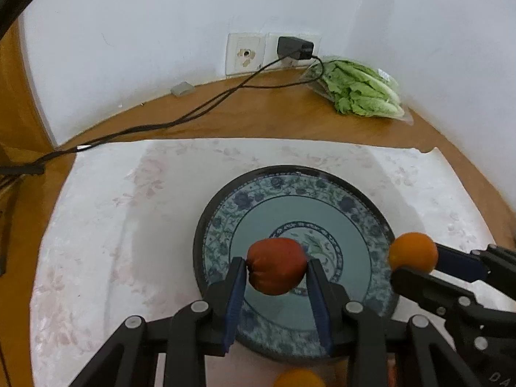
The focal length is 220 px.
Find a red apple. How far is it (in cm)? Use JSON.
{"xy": [276, 265], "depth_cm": 10.6}
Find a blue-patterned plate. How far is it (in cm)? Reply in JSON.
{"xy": [359, 209], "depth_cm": 21.0}
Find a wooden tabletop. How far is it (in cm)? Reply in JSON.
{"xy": [247, 114], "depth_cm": 30.5}
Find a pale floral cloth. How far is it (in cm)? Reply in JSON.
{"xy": [100, 213], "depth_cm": 16.6}
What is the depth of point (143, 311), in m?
0.13
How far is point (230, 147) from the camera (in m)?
0.25
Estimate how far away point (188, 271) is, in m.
0.16
